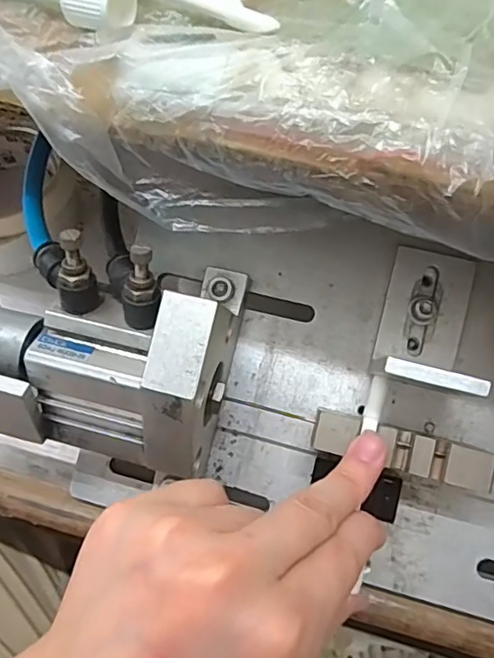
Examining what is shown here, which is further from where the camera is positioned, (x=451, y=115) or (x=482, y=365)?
(x=482, y=365)

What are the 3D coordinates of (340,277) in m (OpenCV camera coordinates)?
(0.044, -0.024, 0.257)

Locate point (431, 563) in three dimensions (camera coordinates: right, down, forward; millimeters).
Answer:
(81, 102, 243)

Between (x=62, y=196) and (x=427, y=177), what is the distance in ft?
0.738

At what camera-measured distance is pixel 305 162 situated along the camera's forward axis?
6.39 inches

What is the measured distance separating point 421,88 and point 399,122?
0.017 meters

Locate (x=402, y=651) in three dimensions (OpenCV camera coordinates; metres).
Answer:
(0.133, 0.275, 0.477)

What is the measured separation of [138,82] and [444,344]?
0.164 m

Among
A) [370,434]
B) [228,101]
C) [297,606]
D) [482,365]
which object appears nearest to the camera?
[297,606]

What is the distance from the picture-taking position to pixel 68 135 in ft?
0.547

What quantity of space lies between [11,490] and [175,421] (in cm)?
12.4

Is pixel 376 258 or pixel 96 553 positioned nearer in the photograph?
pixel 96 553

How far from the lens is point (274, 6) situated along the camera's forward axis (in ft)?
0.654

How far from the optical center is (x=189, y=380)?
0.192m

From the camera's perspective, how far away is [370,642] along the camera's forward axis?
45.6 cm

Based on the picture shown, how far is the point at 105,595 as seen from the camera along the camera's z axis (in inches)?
5.98

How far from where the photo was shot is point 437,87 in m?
0.159

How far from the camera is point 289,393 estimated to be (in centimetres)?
25.6

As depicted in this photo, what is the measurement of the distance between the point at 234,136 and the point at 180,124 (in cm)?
1.9

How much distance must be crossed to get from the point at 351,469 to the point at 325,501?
0.025 metres

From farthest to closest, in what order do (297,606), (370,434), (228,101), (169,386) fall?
(370,434) → (169,386) → (228,101) → (297,606)

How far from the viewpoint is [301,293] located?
25.8cm

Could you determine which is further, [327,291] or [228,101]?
[327,291]
